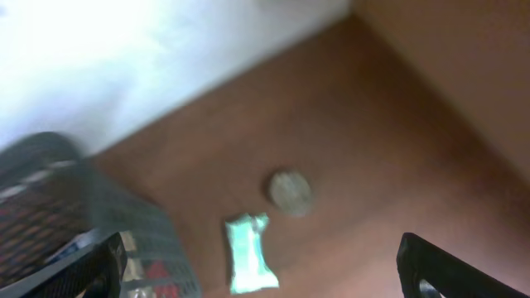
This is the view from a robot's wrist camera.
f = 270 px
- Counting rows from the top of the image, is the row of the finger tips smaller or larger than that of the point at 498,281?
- Smaller.
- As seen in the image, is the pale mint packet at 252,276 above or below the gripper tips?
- Below.
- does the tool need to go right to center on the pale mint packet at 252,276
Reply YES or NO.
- NO.
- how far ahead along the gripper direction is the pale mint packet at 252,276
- ~247 mm.
